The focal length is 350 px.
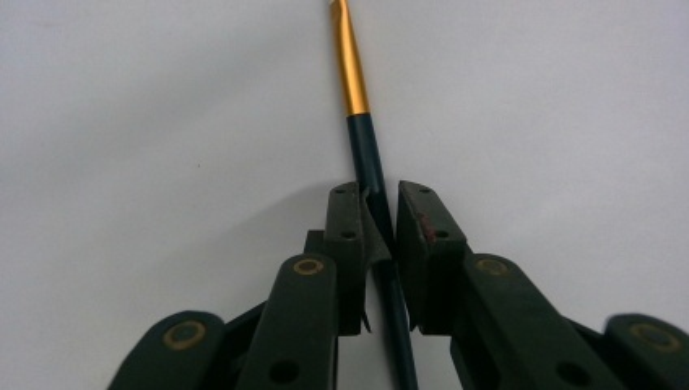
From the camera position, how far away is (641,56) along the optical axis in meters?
0.111

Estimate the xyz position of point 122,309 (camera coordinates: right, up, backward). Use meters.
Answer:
(-0.069, -0.035, -0.108)

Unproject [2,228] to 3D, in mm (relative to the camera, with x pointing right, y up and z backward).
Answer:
(-105, -10, -108)

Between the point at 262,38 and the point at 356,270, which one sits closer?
the point at 356,270

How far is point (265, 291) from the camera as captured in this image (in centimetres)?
10.9

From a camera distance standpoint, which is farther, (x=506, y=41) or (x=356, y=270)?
(x=506, y=41)

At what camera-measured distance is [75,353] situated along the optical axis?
0.108m

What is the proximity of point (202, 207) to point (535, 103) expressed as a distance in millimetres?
109

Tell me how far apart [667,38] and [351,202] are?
11.6 centimetres

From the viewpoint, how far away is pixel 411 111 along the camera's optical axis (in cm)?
11.0

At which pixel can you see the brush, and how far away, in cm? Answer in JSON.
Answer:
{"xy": [363, 137], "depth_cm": 10.7}

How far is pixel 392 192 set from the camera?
4.10 inches

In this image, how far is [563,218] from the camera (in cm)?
11.1

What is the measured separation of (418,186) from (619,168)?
72 millimetres

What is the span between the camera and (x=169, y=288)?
109mm

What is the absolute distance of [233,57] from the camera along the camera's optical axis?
11.0 cm

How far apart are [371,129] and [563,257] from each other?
7.3cm
